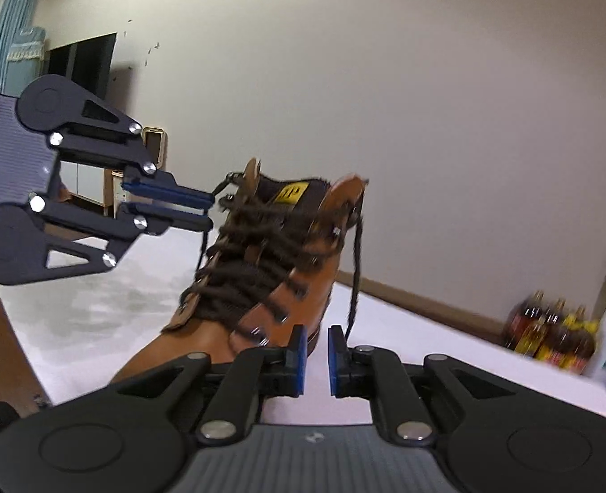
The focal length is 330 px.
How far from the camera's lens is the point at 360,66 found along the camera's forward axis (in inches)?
62.53

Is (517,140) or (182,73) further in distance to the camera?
(182,73)

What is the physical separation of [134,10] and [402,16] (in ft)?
6.506

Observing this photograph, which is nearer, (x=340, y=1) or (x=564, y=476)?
(x=564, y=476)

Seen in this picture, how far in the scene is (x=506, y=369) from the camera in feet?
1.025

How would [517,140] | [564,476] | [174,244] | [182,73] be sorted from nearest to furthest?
[564,476]
[174,244]
[517,140]
[182,73]

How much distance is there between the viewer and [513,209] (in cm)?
150.1

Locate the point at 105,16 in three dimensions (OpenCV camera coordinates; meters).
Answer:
(-1.674, -1.945, 1.936)

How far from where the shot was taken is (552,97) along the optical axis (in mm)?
1255

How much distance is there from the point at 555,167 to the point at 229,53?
1.971 metres

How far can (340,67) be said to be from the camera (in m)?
1.619

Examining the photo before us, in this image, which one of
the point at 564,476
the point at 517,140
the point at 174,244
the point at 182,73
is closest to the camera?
the point at 564,476

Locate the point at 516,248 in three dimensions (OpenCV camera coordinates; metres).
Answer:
(1.150, -0.002, 1.541)

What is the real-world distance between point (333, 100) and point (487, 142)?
851 mm

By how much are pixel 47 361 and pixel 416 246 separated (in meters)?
1.759

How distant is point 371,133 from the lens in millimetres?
1670

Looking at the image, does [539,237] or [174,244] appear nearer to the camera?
[174,244]

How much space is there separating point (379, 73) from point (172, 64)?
136.1cm

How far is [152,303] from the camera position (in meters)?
0.322

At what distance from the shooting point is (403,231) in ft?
5.745

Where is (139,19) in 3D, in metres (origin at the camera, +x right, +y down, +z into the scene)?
(-1.247, -1.720, 1.862)

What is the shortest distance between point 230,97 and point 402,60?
101.8 cm

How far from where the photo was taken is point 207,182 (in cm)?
203.5
